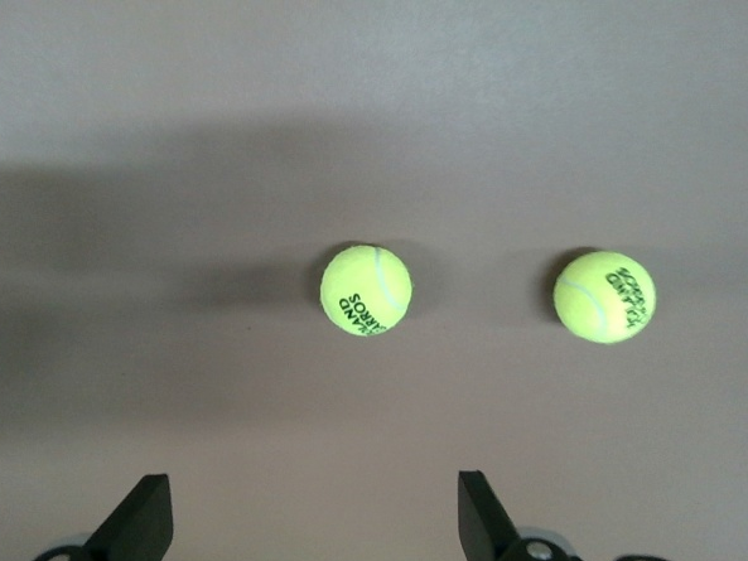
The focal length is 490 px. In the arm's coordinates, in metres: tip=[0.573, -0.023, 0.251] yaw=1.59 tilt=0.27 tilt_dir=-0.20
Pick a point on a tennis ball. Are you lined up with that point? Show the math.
Tennis ball: pixel (365, 290)
Where the gripper would land: (345, 286)
Gap right in the picture ≈ 0.014 m
Gap up in the picture ≈ -0.002 m
Picture right, in the arm's axes = (cos(yaw), sin(yaw)) = (cos(1.59), sin(1.59)) = (-0.019, 1.000)
Picture up, in the arm's axes = (-sin(yaw), cos(yaw)) = (-1.000, -0.019)
Move = gap right × picture right + gap up × picture up = 0.014 × (-0.019, 1.000) + (-0.002) × (-1.000, -0.019) = (0.002, 0.014) m
New position = tip + move = (0.573, -0.023) + (0.002, 0.014) = (0.575, -0.009) m
Length of the move = √(0.002² + 0.014²) = 0.014 m
Lined up (within 0.02 m)? 0.014 < 0.02, so yes
